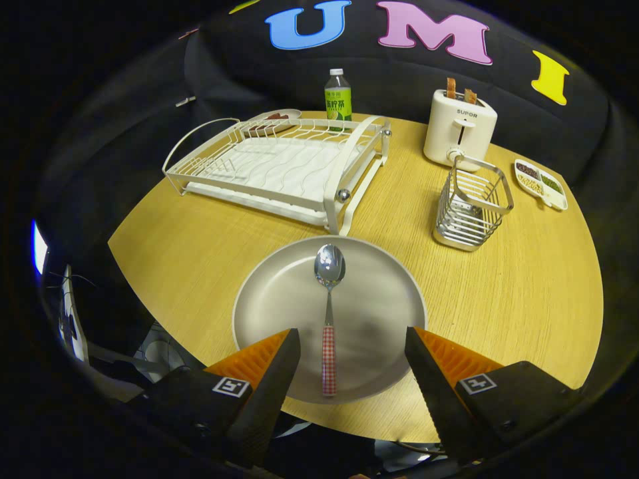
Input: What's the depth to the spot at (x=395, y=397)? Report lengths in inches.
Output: 5.7
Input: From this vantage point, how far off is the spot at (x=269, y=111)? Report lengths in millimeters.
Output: 783
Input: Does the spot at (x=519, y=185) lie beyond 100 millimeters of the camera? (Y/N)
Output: Y.
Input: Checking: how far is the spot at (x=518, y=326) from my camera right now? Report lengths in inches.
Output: 5.9
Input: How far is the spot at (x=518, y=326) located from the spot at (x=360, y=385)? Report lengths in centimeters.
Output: 19.3
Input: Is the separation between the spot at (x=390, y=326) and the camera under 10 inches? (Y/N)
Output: Y.
